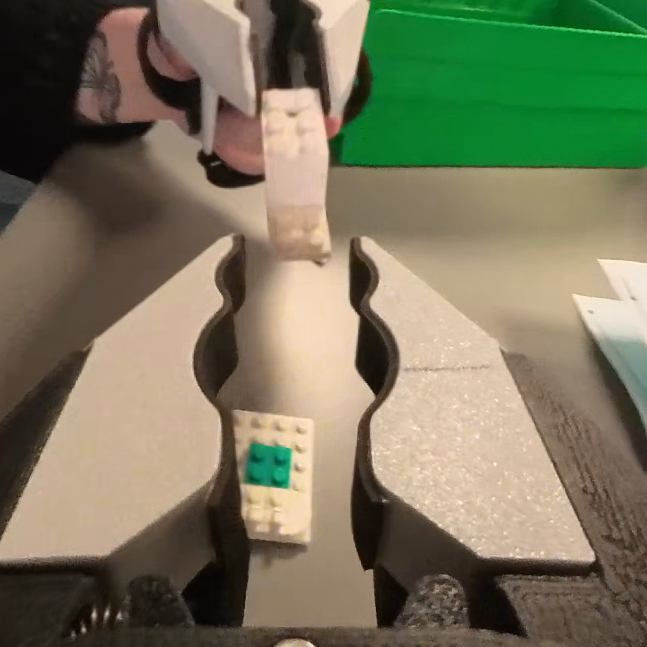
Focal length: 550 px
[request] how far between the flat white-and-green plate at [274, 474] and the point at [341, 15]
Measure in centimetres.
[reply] about 15.3 cm
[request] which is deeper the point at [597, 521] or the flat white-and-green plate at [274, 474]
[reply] the flat white-and-green plate at [274, 474]
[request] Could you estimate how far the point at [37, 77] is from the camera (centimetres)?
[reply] about 31.7 cm
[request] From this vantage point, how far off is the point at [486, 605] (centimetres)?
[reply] about 6.7 cm
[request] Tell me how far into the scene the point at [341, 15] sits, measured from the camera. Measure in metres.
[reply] about 0.159 m
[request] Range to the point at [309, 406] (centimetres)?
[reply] about 23.3 cm
